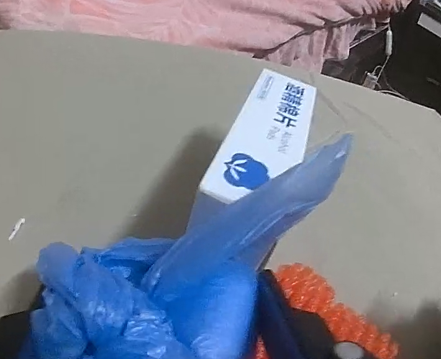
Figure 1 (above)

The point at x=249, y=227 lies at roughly 112 millimeters from the camera.
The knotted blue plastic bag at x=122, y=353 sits 82 millimeters from the camera.
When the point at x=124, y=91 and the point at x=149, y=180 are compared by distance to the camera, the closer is the point at x=149, y=180.
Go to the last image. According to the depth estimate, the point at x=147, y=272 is 104 millimeters from the camera.
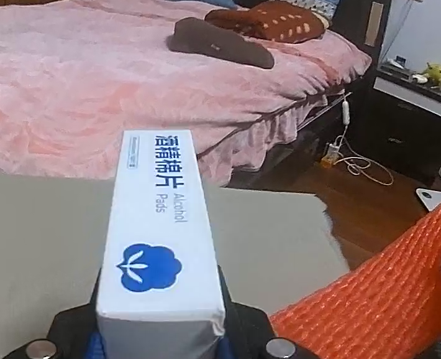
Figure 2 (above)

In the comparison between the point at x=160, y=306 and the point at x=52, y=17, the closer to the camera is the point at x=160, y=306.
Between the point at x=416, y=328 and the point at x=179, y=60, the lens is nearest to the point at x=416, y=328.
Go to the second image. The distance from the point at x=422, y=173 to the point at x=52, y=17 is 1930 millimeters.
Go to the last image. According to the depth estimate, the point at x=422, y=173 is 1791 millimeters from the camera.
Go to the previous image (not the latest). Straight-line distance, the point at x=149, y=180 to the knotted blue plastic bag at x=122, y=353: 119 millimeters.
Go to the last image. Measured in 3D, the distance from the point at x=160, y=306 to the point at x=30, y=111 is 597 millimeters.
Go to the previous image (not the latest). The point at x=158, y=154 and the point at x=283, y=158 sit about 88 millimeters from each other.
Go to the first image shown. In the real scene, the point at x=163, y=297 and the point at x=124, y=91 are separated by 179 millimeters, point to point.
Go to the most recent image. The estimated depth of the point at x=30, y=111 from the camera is 578 millimeters.
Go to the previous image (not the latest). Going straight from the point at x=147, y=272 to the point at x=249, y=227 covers 32 millimeters.
